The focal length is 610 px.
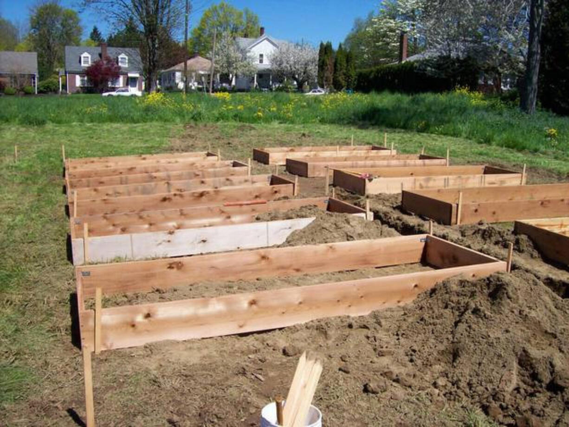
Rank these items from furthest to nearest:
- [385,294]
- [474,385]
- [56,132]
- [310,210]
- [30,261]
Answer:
[56,132] > [310,210] > [30,261] > [385,294] > [474,385]

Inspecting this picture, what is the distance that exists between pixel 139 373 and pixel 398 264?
10.5 feet

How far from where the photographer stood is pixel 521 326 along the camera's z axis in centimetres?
414

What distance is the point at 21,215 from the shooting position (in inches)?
336

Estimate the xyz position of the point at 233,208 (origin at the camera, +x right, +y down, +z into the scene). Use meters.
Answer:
(-0.63, -0.06, 7.56)

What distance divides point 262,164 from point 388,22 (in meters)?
47.0

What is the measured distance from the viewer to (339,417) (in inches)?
136

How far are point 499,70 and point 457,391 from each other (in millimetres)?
29662

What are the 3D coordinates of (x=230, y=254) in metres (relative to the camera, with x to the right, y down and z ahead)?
(-0.49, 0.37, 5.53)

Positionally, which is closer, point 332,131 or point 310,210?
point 310,210

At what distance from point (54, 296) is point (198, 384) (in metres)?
2.19

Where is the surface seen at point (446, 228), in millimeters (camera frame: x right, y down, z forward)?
(2020, 183, 7582)

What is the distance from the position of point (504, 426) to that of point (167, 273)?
117 inches

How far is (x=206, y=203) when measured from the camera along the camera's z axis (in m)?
8.17

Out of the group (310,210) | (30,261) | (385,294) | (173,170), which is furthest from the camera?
(173,170)

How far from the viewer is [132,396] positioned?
3.59 metres

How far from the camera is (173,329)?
427cm

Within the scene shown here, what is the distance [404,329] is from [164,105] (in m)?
18.7

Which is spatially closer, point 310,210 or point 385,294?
point 385,294

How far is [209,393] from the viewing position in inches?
143

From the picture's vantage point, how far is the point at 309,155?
1376cm

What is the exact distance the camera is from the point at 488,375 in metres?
3.72

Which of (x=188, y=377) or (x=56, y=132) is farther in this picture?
(x=56, y=132)
